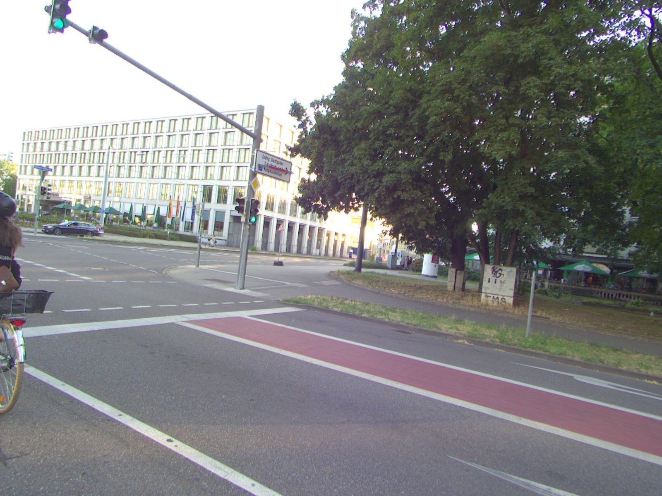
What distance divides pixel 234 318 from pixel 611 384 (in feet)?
23.9

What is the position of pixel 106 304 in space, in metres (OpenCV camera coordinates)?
(-4.69, 1.14, 8.27)

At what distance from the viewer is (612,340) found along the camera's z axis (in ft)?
40.4

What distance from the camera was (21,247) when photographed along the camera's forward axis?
3345mm

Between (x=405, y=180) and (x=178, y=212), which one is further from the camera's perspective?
(x=178, y=212)

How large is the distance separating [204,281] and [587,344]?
41.8 ft

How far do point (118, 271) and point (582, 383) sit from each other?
587 inches

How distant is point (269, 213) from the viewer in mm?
73361

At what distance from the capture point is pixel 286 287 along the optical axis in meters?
16.5

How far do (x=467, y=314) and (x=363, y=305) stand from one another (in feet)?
12.6

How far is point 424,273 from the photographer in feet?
122

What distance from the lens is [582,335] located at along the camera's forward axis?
41.7ft

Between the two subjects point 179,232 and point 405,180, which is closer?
point 405,180

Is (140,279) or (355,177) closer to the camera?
(140,279)

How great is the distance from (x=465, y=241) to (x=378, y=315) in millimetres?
11773

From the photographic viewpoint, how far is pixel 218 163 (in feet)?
236

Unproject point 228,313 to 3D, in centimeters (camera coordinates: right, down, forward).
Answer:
(-239, 146, 932)

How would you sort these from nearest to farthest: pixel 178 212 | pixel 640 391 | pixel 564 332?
pixel 640 391 → pixel 564 332 → pixel 178 212

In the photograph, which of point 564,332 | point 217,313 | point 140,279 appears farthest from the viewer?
point 140,279

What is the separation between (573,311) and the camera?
644 inches

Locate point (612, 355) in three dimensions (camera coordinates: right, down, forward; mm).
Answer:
(6699, 2468, 9998)

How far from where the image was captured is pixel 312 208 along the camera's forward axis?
19.3 m

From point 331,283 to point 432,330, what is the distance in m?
10.0
